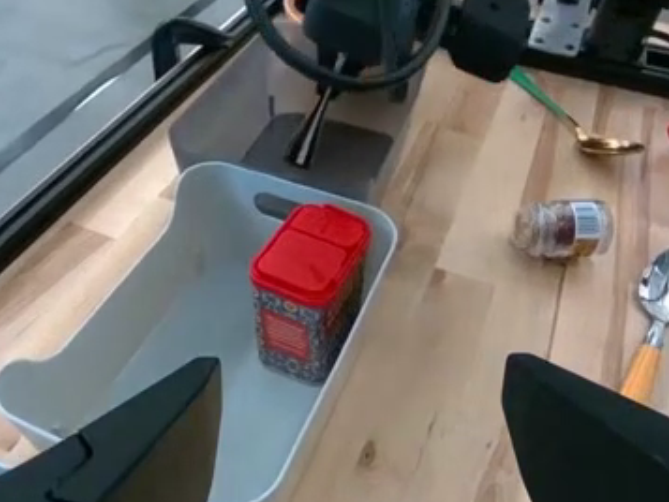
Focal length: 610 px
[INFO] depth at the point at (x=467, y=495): 13 in
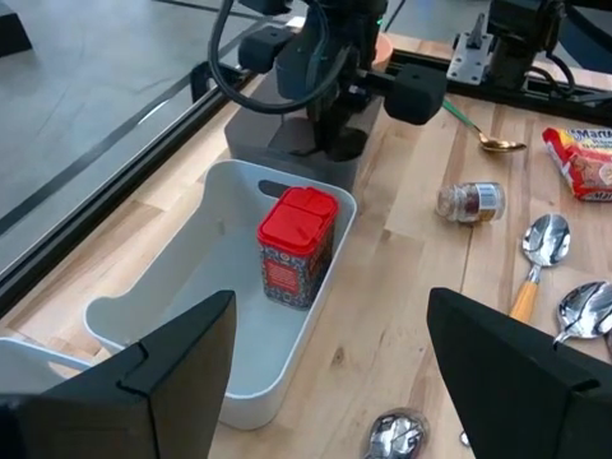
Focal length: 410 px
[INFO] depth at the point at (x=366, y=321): 14 in
